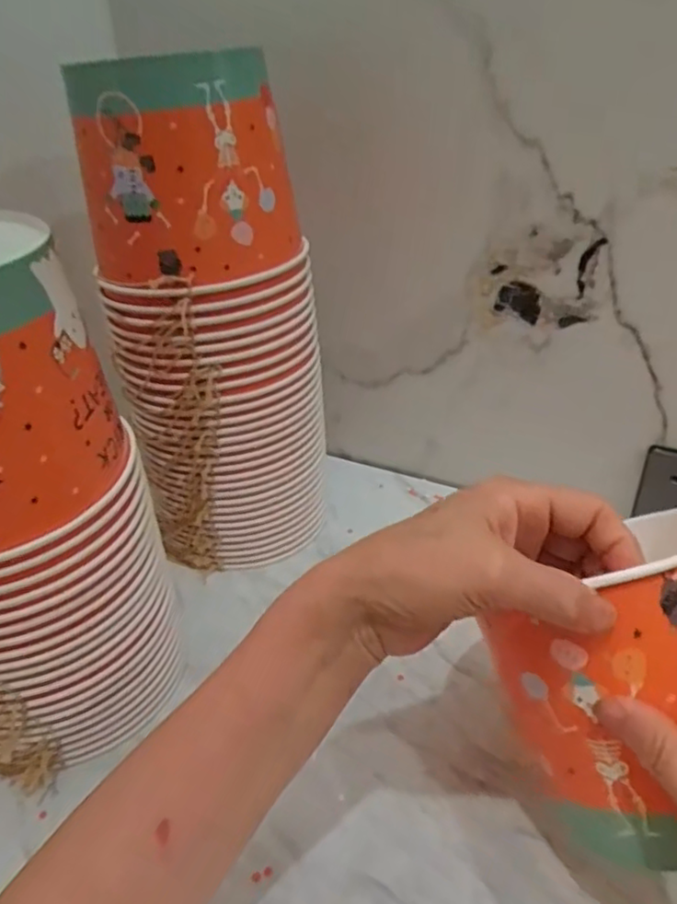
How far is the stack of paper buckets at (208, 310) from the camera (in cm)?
49.8
